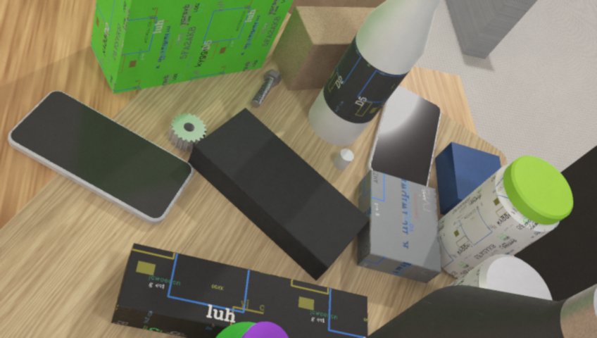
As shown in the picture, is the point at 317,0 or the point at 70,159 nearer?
the point at 70,159

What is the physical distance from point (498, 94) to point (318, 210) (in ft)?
6.672

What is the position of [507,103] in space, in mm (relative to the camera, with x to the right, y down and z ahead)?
(830, -262, 2372)

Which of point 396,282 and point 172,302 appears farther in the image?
point 396,282

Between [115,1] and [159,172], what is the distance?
0.146 metres

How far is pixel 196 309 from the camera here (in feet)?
1.419

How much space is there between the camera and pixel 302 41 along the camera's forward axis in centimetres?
59.9

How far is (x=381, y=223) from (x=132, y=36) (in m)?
0.275

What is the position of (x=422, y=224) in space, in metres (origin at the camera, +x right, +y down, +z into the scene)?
(0.118, 0.053, 0.569)

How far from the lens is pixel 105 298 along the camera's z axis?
450 mm

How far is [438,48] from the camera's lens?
2398 mm

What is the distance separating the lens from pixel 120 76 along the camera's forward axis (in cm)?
53.5

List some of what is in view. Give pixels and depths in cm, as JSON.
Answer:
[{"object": "box", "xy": [398, 227], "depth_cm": 55.6}, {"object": "cap", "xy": [343, 159], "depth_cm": 59.1}, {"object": "jar", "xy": [504, 214], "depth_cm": 50.0}, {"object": "phone", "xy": [405, 137], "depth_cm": 65.3}]

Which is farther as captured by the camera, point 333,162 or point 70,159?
point 333,162

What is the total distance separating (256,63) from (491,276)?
0.326 m

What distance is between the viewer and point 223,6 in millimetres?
523

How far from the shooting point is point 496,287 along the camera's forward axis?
435 mm

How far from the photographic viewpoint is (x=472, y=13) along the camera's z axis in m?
2.409
